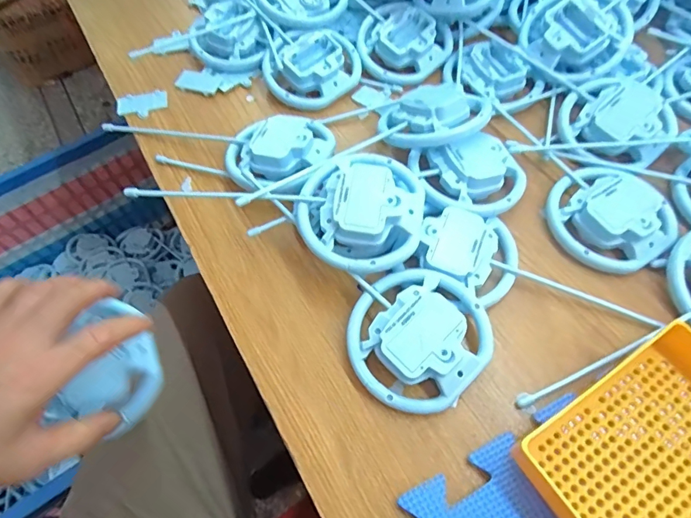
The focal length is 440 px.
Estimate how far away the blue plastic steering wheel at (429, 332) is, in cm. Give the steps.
Edge pixels: (346, 341), (494, 341)
Actual span: about 10.9 cm
Span in the image = 494 - 346 = 148 px
Distance from the camera = focal length * actual span / span in the image = 440 * 10.9 / 148 = 32.4 cm
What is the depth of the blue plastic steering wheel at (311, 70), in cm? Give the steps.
Edge pixels: (261, 70), (362, 70)
Actual span: about 10.8 cm
Span in the image = 362 - 261 = 101 px
Distance from the camera = focal length * actual span / span in the image = 440 * 10.8 / 101 = 47.0 cm
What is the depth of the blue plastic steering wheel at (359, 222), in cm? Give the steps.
Edge pixels: (293, 214), (423, 214)
Actual span: about 10.5 cm
Span in the image = 423 - 293 = 130 px
Distance from the camera = focal length * actual span / span in the image = 440 * 10.5 / 130 = 35.5 cm
